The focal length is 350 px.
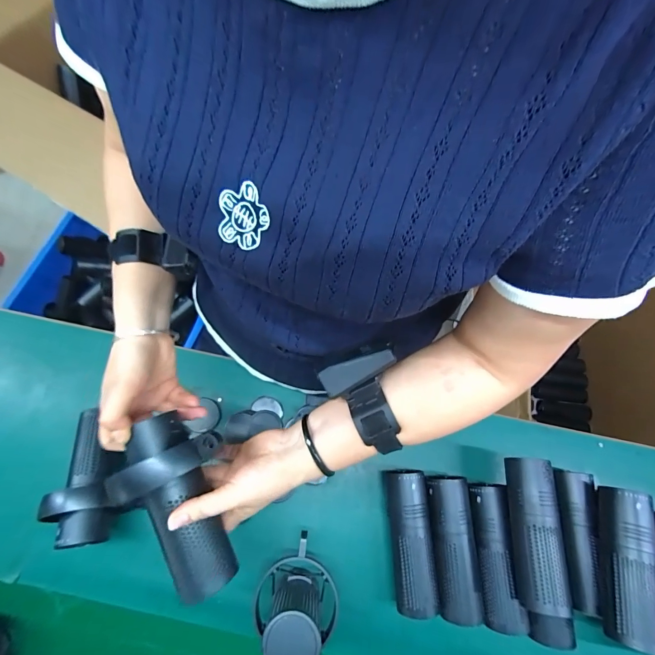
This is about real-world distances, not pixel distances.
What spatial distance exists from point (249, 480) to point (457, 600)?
1.073 ft

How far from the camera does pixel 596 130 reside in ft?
0.431

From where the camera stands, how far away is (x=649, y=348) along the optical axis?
1022 millimetres

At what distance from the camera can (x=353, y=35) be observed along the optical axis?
0.464 feet

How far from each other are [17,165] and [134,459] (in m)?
0.874

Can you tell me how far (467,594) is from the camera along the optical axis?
425 mm

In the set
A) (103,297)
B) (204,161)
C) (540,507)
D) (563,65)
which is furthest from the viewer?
(103,297)

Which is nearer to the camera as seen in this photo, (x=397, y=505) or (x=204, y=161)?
(x=204, y=161)

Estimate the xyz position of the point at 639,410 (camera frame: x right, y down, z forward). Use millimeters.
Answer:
(914, 242, 1011)

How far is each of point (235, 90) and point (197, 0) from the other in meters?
0.038

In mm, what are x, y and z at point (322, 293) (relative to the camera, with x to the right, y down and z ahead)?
(-3, -20, 204)

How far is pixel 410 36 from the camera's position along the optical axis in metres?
0.136

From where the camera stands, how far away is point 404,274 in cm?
18.4

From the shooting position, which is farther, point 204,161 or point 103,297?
point 103,297

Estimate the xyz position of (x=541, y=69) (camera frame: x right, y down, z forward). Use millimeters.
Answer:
(79, -95, 127)

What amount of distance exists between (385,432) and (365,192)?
20.9cm

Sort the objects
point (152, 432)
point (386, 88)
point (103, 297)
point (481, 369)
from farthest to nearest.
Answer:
point (103, 297) → point (152, 432) → point (481, 369) → point (386, 88)

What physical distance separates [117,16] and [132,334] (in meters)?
0.241

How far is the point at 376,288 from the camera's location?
7.53 inches

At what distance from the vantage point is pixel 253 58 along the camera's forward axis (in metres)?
0.166

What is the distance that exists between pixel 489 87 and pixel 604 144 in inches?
1.95

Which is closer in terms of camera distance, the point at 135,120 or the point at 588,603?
the point at 135,120

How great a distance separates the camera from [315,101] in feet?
0.539
